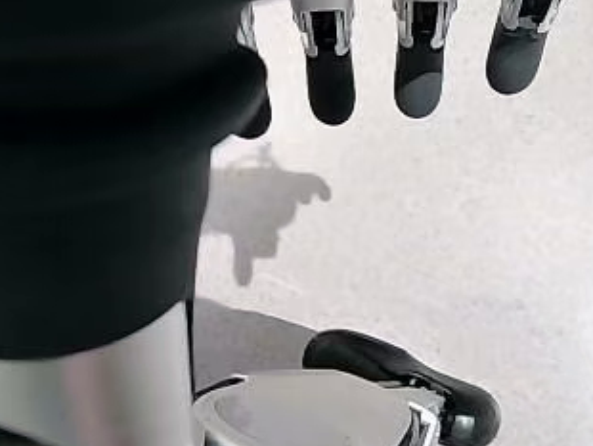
Q: point 293,142 further than 100 centimeters from cam
Answer yes or no.
A: no
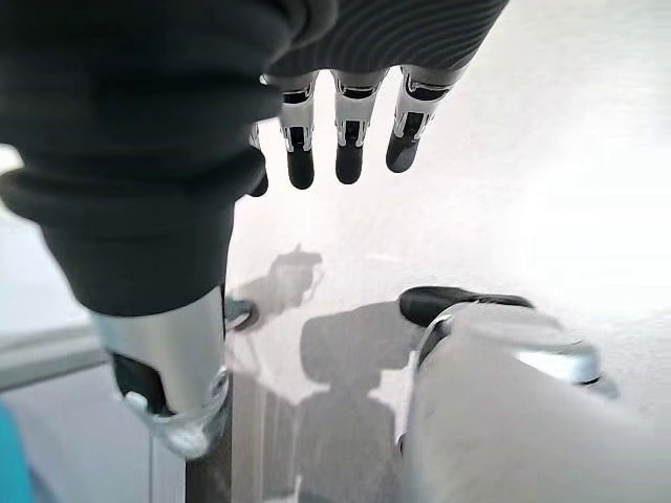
Q: point 585,174 further than 100 centimeters from cam
Answer yes or no.
A: no
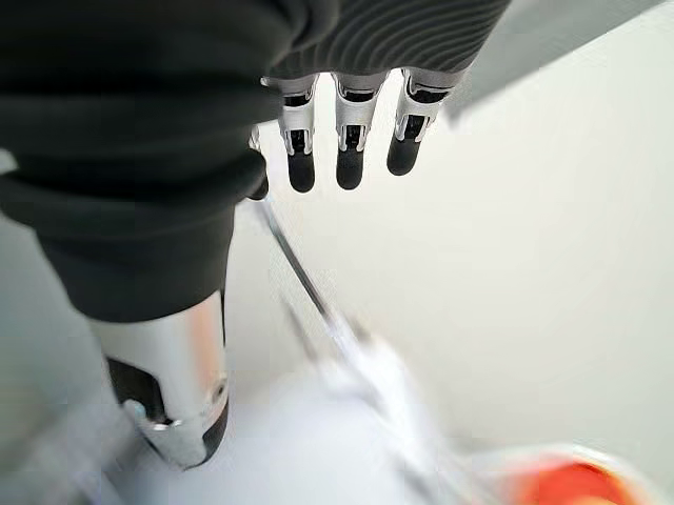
Q: point 447,230 further than 30 centimeters from cam
Answer yes or no.
A: yes
